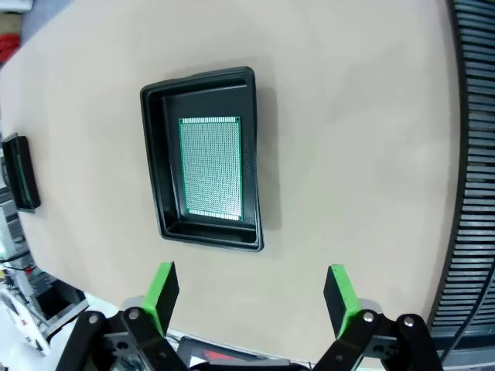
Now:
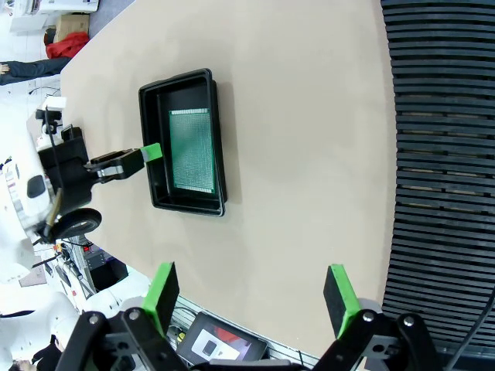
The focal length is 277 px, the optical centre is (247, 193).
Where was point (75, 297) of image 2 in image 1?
[25, 326]
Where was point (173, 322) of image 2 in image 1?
hidden
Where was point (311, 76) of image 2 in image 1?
[379, 90]
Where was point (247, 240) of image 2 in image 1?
[284, 268]
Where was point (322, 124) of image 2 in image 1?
[389, 141]
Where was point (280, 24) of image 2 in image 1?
[342, 27]
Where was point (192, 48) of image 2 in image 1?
[212, 40]
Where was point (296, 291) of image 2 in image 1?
hidden
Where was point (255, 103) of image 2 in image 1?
[307, 113]
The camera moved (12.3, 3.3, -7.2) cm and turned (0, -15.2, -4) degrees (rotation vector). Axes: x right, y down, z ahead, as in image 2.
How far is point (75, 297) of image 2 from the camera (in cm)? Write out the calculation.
In image 1: (25, 326)
Lens distortion: too large to triangulate
Depth by eye ≈ 188.9 cm
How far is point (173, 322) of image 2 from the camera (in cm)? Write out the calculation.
In image 1: hidden, so can't triangulate
Depth by eye ≈ 89.9 cm
